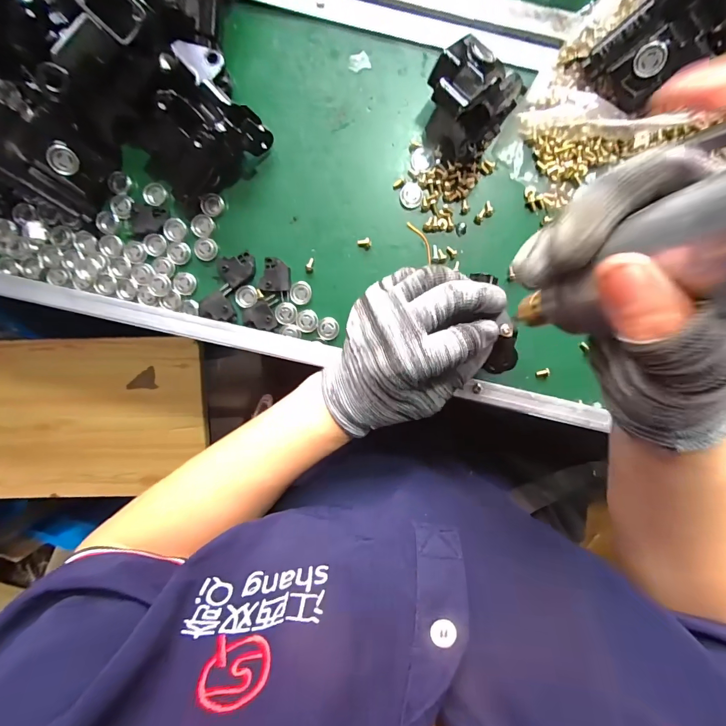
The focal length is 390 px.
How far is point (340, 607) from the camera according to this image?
17.9 cm

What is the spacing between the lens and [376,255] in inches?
12.71

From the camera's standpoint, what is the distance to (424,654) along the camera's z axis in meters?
0.170

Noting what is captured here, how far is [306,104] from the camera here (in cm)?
31.0

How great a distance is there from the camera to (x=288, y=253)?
12.63 inches

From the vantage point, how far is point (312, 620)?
0.171 meters

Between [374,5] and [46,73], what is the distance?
0.233m

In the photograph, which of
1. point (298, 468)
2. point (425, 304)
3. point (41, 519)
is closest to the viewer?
point (425, 304)

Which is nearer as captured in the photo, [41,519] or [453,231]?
[453,231]

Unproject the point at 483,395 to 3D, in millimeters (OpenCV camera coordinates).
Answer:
(100, 27, 321)

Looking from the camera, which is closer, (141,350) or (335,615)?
(335,615)

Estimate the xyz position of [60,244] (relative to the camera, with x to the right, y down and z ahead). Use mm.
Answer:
(-248, -97, 318)

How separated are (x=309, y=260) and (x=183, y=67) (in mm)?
157

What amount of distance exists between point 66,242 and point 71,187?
0.049 m

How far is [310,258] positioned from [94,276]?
0.583 feet

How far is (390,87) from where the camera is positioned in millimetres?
307

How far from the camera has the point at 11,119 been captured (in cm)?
26.5

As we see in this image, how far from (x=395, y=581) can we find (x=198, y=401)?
1.493 ft

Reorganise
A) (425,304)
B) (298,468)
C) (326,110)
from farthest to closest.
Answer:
1. (326,110)
2. (298,468)
3. (425,304)

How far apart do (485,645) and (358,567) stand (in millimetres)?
65

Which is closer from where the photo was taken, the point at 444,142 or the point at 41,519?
the point at 444,142

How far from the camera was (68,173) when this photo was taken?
0.284 meters

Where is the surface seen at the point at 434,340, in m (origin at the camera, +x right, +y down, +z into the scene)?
(0.041, -0.013, 0.224)
